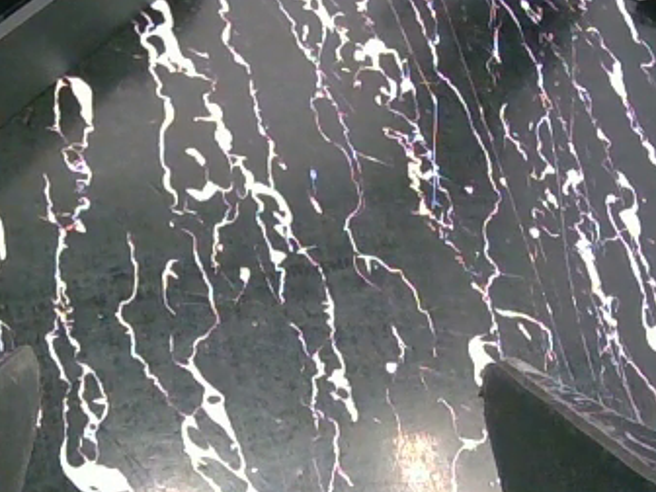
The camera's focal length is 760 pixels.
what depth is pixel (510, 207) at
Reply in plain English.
I'd say 469 mm.
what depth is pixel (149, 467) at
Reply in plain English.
I'd say 331 mm.
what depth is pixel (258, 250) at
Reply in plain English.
I'd say 391 mm.
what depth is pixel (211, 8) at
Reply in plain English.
I'd say 433 mm.
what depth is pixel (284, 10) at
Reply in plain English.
I'd say 453 mm.
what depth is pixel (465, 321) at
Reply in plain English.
I'd say 427 mm.
